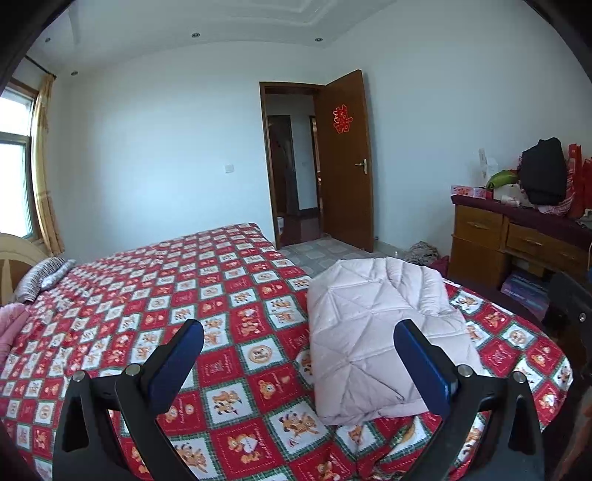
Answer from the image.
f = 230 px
- how far the bed at (155, 296) from the spot at (410, 152)
Give it in feet. Digits only.
= 6.8
- how far the spot at (209, 172) from the spot at (252, 441)
Give it in feet. Digits only.
= 7.8
- how far the spot at (269, 243) from the spot at (303, 106)
Give it in feet. Digits only.
= 8.6
- how far the spot at (351, 222) from the spot at (154, 233)
Give it in feet. Digits only.
= 7.2
- Find the depth of the bed at (155, 296). Give it in feet. Digits only.
= 2.0
- Find the distance between the spot at (303, 106) and the camera. Give it in feet. Digits only.
= 8.9
- How far into the scene is the spot at (209, 172), counting from the camera? Give it in feet. Digits only.
= 7.1
- closest to cam between the spot at (269, 243) and the spot at (410, 152)?
= spot at (269, 243)
